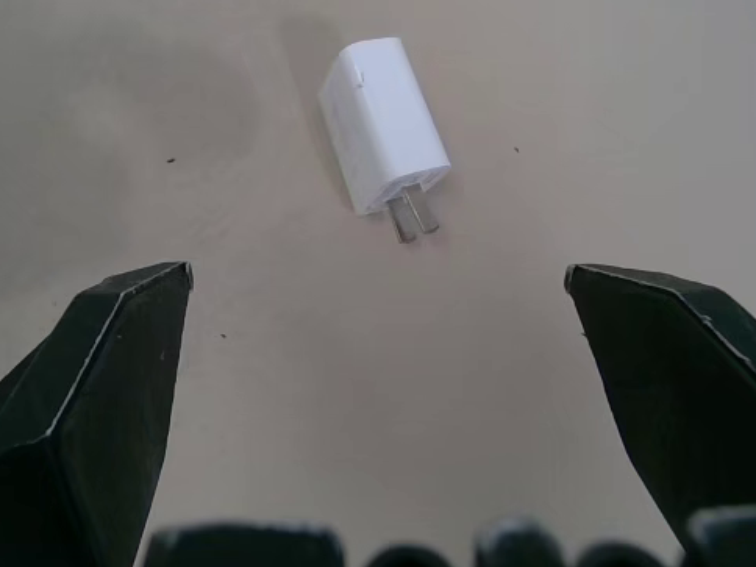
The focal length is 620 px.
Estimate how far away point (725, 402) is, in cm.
6.6
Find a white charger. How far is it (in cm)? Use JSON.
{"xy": [378, 121], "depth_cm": 19.8}
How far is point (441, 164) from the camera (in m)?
0.20
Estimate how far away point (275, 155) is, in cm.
22.0
